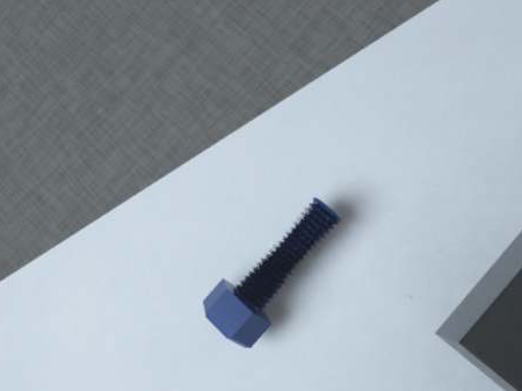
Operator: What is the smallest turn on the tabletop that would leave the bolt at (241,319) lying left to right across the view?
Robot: Around 48 deg
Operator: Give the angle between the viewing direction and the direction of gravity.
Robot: Around 17 deg
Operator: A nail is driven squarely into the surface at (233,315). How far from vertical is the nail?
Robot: Around 0 deg
